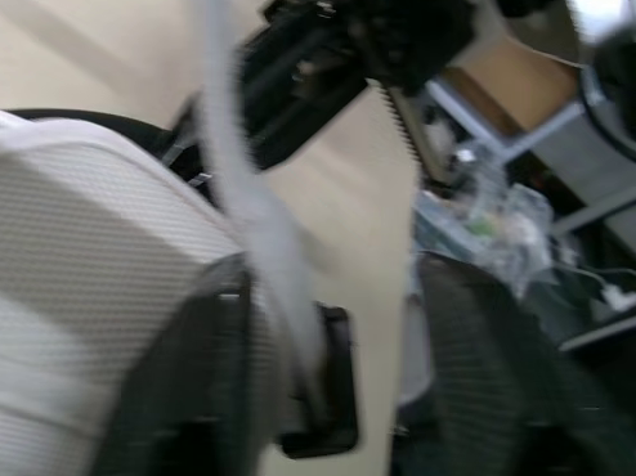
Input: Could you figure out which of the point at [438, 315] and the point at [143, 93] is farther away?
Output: point at [143, 93]
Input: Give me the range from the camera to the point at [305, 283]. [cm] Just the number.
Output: 9.9
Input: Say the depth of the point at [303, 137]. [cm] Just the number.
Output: 14.0
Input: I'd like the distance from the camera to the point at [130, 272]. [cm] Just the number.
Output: 8.9
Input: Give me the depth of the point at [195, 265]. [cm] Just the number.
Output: 9.8
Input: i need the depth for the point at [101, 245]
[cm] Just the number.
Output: 8.7
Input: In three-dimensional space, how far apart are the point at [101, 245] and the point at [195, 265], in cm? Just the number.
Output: 1.8
